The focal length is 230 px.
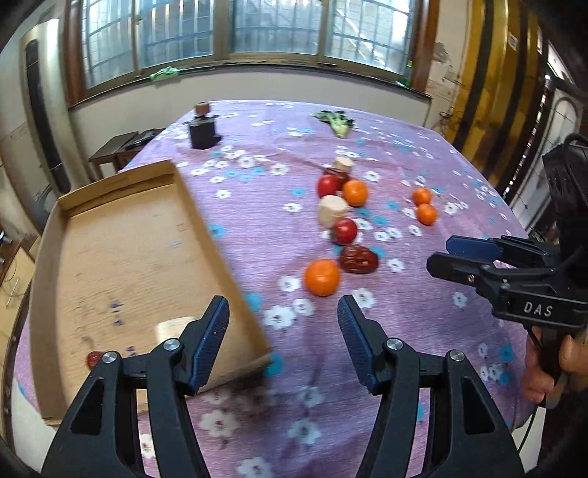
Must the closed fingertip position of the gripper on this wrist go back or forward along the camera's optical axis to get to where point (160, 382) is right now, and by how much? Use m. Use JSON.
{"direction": "back", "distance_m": 0.076}

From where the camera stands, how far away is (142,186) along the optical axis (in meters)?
0.286

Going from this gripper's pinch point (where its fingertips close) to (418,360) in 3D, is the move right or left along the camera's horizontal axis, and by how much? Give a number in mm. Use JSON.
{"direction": "right", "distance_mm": 49}

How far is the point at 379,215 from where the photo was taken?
0.295 metres

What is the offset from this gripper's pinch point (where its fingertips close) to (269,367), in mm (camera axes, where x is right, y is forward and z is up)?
(-11, 28, -64)

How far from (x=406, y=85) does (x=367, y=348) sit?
1645 millimetres

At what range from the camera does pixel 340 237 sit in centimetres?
23.8

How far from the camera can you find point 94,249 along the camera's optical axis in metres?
0.205

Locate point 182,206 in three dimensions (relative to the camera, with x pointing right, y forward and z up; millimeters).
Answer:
(-133, 278, 46)

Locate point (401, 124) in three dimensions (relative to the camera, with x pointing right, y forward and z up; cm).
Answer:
(42.0, 65.2, 41.5)

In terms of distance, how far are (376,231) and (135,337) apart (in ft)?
0.945

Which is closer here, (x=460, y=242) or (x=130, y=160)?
(x=460, y=242)

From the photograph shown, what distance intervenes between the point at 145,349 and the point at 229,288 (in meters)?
0.093

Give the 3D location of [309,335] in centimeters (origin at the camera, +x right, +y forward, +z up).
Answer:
(2.2, 17.9, -7.9)

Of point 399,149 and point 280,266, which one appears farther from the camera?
point 399,149

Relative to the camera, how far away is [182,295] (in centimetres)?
19.0

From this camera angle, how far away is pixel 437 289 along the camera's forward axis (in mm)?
214

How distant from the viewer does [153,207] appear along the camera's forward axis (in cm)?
26.8

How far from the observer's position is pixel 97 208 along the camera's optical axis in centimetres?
25.3

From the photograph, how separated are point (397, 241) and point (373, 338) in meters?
0.215

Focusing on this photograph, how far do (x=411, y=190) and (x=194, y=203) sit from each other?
0.337m

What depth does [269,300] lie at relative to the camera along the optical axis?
0.659 ft

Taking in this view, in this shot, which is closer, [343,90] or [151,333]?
[151,333]

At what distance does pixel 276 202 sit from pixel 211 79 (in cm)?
129.5

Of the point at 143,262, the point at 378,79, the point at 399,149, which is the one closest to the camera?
the point at 143,262

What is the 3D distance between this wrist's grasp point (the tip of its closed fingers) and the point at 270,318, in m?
0.068

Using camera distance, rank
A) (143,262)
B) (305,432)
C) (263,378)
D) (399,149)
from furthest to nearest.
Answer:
(399,149) → (143,262) → (263,378) → (305,432)
